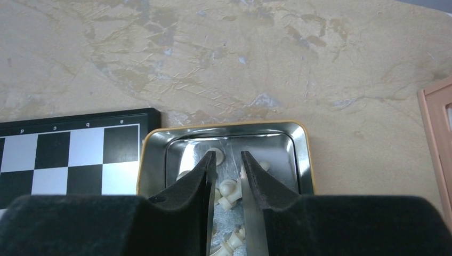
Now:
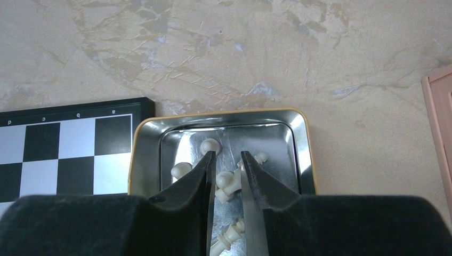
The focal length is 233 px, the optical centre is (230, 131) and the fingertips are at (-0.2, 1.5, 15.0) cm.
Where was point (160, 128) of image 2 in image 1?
[166, 138]
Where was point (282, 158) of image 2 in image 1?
[283, 167]
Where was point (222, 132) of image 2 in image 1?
[225, 141]
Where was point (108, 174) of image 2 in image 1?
[116, 182]
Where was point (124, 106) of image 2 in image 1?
[132, 116]
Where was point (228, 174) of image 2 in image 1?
[232, 182]
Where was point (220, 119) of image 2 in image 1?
[224, 129]
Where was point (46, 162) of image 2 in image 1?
[56, 170]
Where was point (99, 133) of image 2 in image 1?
[108, 141]
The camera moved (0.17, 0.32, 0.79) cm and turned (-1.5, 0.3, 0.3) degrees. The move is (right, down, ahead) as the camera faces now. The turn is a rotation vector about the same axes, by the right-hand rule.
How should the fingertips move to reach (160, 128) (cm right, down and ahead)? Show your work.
Match in image 1: (166, 138)
Lens distortion: small
With the camera's turn undone = (166, 138) rotated by (1.5, -0.3, -0.3) degrees = (165, 132)
Parallax in x = 165 - 160 = 5 px, too small to triangulate
Depth by eye ~ 17.7 cm
Right of the camera = (x - centre x) * depth / focal length = (160 - 230) * 17.7 / 233 = -5.3 cm
Down from the camera = (y - centre y) * depth / focal length = (128 - 131) * 17.7 / 233 = -0.2 cm
Offset = (right, down, depth) - fingertips = (-5.3, -0.2, 17.7) - (-0.2, 1.5, 15.0) = (-5.1, -1.7, 2.7) cm
Would the fingertips close on that exact spot? no
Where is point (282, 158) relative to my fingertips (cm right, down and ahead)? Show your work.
Match in image 1: (283, 167)
Lens distortion: small
With the camera's turn undone = (283, 167) rotated by (1.5, -0.3, -0.3) degrees = (282, 160)
Parallax in y = 160 - 158 = 2 px, too small to triangulate
Depth by eye ~ 18.8 cm
Right of the camera = (x - centre x) * depth / focal length = (282 - 230) * 18.8 / 233 = 4.2 cm
Down from the camera = (y - centre y) * depth / focal length = (158 - 131) * 18.8 / 233 = 2.2 cm
Offset = (right, down, depth) - fingertips = (4.2, 2.2, 18.8) - (-0.2, 1.5, 15.0) = (4.4, 0.7, 3.8) cm
Would the fingertips close on that exact spot? no
